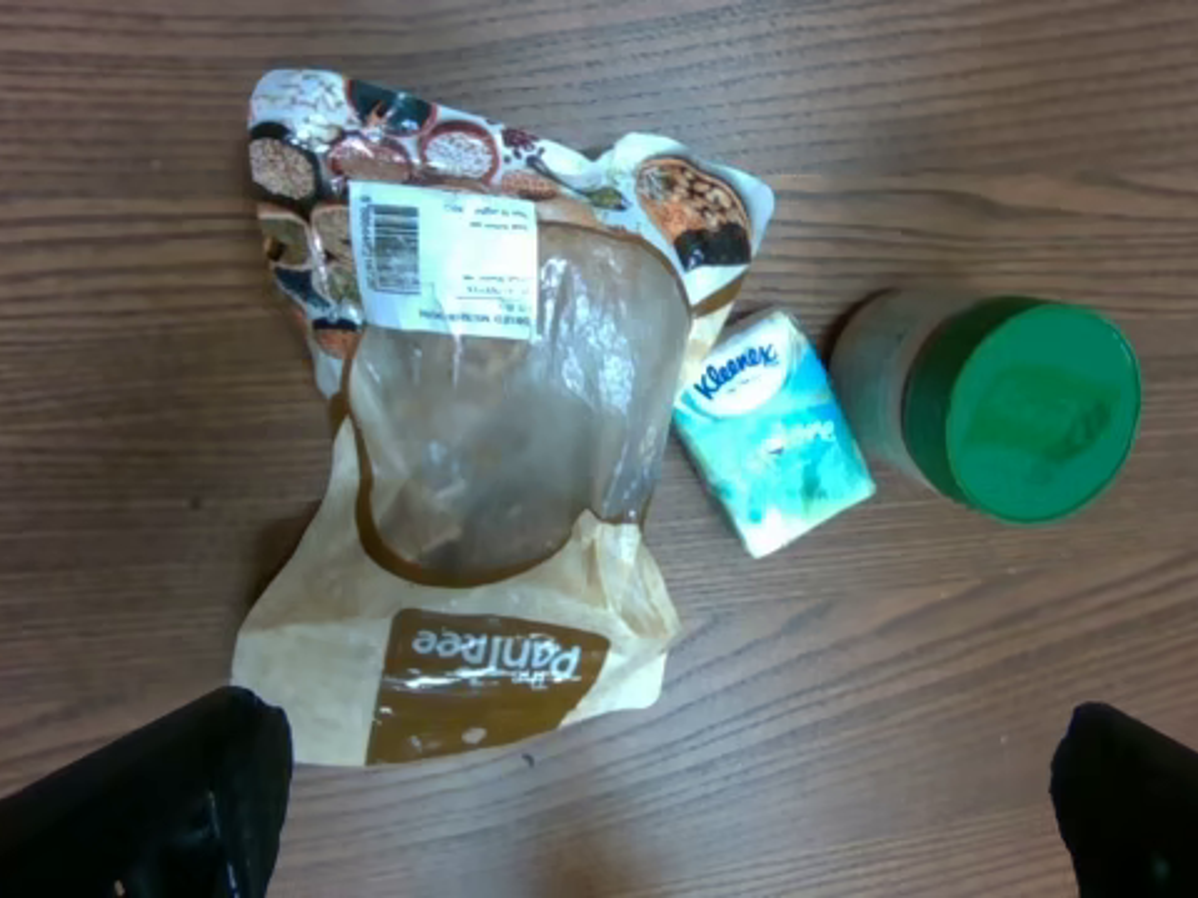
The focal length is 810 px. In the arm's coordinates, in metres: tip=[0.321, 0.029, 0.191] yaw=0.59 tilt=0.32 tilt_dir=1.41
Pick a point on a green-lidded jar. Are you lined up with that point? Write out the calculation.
Green-lidded jar: pixel (992, 395)
Going straight down, the gripper lands at: (546, 447)
Gap right in the picture ≈ 0.122 m
Gap up in the picture ≈ 0.019 m
Picture right, in the arm's axes = (cos(yaw), sin(yaw)) = (cos(0.59), sin(0.59)) = (0.831, 0.556)
Picture up, in the arm's axes = (-sin(yaw), cos(yaw)) = (-0.556, 0.831)
Move = gap right · picture right + gap up · picture up = 0.122 · (0.831, 0.556) + 0.019 · (-0.556, 0.831) = (0.091, 0.084) m
Goal = tip + move = (0.321, 0.029) + (0.091, 0.084) = (0.412, 0.113) m
Length of the move = √(0.091² + 0.084²) = 0.124 m
Lined up (within 0.02 m)? 0.124 ≥ 0.02, so no
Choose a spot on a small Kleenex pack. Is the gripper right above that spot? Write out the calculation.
Small Kleenex pack: pixel (757, 415)
Going straight down, the gripper lands at: (546, 447)
Gap right in the picture ≈ 0.071 m
Gap up in the picture ≈ 0.005 m
Picture right, in the arm's axes = (cos(yaw), sin(yaw)) = (cos(0.59), sin(0.59)) = (0.831, 0.556)
Picture up, in the arm's axes = (-sin(yaw), cos(yaw)) = (-0.556, 0.831)
Move = gap right · picture right + gap up · picture up = 0.071 · (0.831, 0.556) + 0.005 · (-0.556, 0.831) = (0.056, 0.044) m
Goal = tip + move = (0.321, 0.029) + (0.056, 0.044) = (0.377, 0.073) m
Length of the move = √(0.056² + 0.044²) = 0.071 m
Lined up (within 0.02 m)? 0.071 ≥ 0.02, so no
